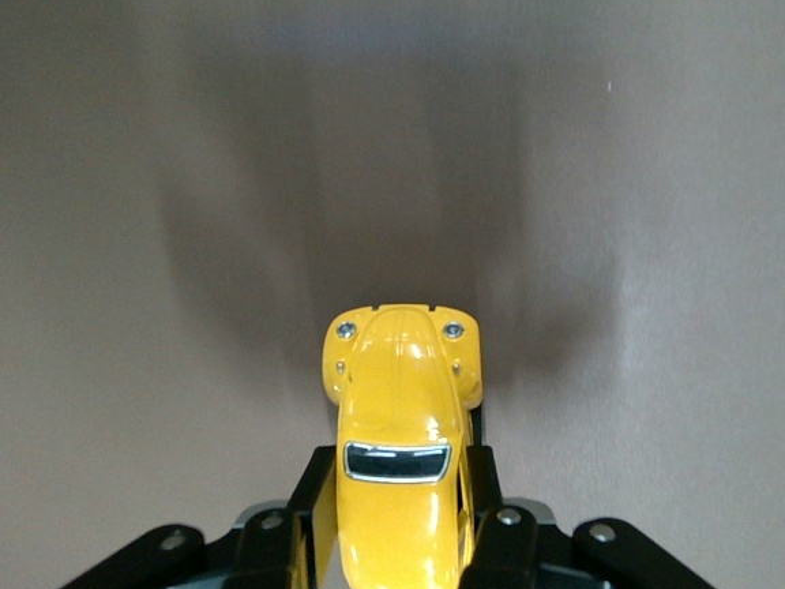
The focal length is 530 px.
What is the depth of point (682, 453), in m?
0.162
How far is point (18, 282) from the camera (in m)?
0.174
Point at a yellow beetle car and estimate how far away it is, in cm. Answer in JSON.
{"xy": [401, 366], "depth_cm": 14.3}
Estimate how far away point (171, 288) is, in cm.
16.9
